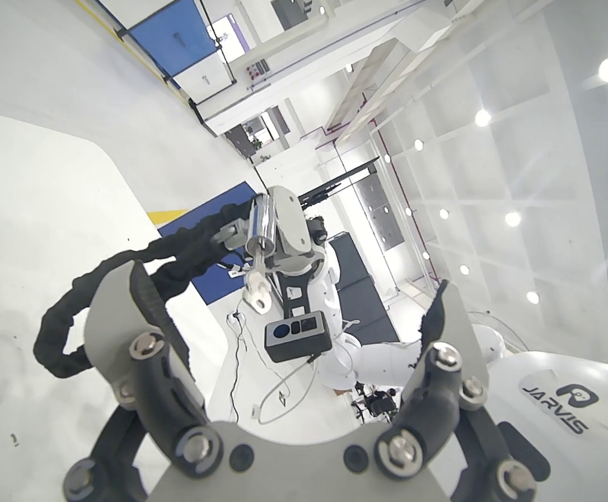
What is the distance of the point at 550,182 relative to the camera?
3364 millimetres

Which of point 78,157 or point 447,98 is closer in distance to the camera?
point 78,157

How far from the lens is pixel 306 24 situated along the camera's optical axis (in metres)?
4.11

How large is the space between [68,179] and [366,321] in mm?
4207

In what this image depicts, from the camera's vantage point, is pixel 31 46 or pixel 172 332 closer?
pixel 172 332

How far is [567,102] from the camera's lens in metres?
2.82

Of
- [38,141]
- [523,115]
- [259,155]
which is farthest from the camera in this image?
[259,155]

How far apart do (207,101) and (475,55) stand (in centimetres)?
414.1

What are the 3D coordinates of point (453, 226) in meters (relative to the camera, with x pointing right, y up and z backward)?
(3.082, 0.505, -5.525)

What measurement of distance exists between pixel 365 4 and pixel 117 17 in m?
3.25

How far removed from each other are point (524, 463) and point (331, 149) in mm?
7259

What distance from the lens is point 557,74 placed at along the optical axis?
279.4 centimetres

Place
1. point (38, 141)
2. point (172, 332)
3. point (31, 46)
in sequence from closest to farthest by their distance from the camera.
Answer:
1. point (172, 332)
2. point (38, 141)
3. point (31, 46)

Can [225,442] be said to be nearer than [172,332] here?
Yes

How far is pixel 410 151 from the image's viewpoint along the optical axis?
5819 mm

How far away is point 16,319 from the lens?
0.27 m

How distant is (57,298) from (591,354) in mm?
5792

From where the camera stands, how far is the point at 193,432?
0.193 ft

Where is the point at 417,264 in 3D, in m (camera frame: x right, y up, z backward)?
(2.853, -0.330, -6.715)

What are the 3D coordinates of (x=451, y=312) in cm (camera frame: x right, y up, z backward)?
(5.5, -2.3, -9.8)

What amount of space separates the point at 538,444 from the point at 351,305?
4.13 meters

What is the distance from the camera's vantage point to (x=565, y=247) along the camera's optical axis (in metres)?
3.48

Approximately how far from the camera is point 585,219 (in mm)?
3109
